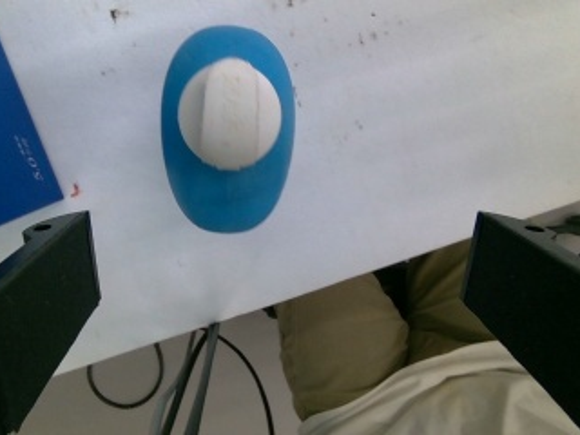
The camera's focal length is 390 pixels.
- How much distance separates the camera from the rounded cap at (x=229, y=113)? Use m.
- About 0.115 m from the camera.
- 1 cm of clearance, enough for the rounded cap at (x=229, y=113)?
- No.
